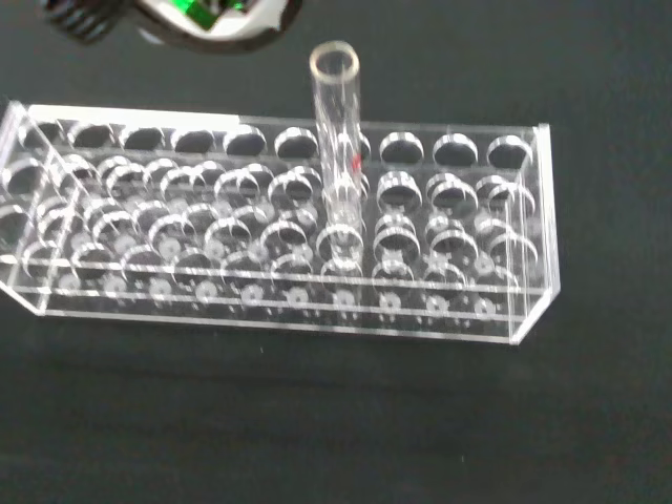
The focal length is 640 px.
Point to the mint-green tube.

Not in this picture

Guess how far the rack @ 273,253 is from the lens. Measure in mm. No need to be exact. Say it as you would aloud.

Three hundred twenty-four millimetres

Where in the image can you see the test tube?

338,137

